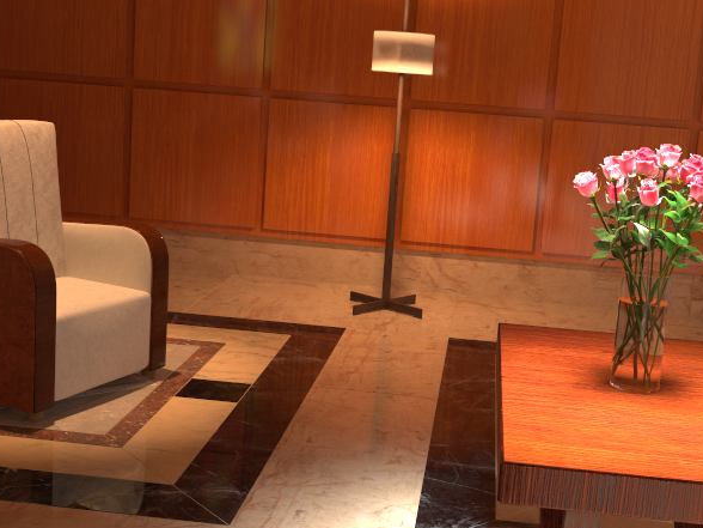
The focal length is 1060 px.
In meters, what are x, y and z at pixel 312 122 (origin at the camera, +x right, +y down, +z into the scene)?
(-0.22, -0.80, 6.01)

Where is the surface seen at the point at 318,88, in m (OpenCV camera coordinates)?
(-0.18, -0.99, 5.97)

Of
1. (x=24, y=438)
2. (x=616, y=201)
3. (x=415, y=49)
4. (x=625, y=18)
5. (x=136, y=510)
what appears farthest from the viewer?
(x=625, y=18)

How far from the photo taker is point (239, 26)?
5.97 metres

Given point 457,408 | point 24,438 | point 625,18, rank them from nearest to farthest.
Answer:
point 24,438 → point 457,408 → point 625,18

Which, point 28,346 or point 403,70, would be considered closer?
point 28,346

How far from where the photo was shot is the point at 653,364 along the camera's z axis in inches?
98.8

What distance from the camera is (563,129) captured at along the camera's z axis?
19.1 ft

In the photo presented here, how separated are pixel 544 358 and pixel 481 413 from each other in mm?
1254

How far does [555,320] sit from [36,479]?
319 centimetres

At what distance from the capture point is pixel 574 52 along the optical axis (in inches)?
226

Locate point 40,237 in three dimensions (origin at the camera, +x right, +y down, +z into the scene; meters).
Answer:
(-1.18, -0.10, 4.07)

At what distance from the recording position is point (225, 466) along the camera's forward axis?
3.35 meters

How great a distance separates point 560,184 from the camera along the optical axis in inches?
232

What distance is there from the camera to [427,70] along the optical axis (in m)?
5.10

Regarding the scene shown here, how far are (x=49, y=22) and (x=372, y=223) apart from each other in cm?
218

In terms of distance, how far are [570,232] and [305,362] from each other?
208 cm

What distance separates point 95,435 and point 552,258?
3.20 meters

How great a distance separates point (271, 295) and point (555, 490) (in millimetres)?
3859

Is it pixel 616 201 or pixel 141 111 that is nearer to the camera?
pixel 616 201

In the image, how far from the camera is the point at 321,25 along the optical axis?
5.91 metres

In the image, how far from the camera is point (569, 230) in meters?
5.92
